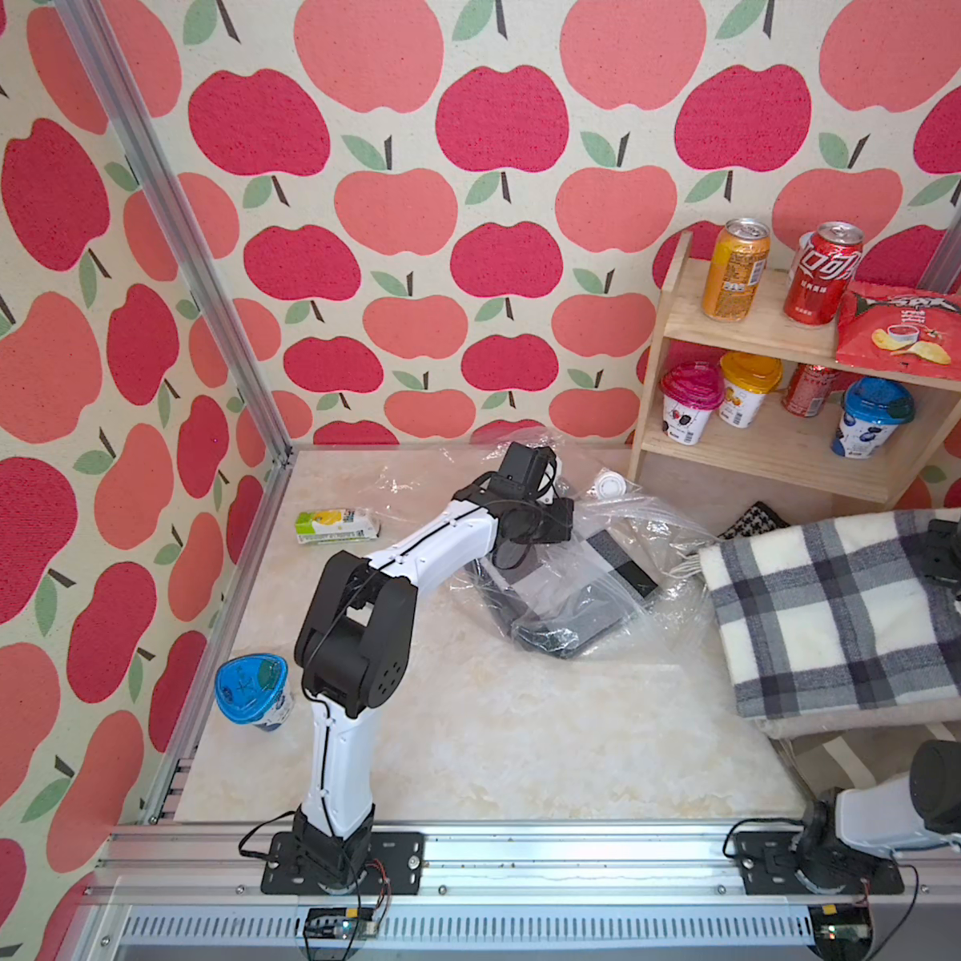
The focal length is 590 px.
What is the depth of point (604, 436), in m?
1.27
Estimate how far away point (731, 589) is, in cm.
86.0
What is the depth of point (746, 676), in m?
0.84
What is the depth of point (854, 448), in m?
0.90
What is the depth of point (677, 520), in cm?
90.4
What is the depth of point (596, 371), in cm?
114.4
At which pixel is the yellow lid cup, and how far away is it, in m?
(747, 378), 0.895 m
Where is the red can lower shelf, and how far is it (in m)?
(806, 390), 0.930 m
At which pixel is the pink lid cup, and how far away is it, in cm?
(689, 390), 86.8 cm
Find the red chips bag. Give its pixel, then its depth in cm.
(946, 338), 70.1 cm
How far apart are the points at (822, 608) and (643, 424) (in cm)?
36.5
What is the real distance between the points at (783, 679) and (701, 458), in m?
0.35
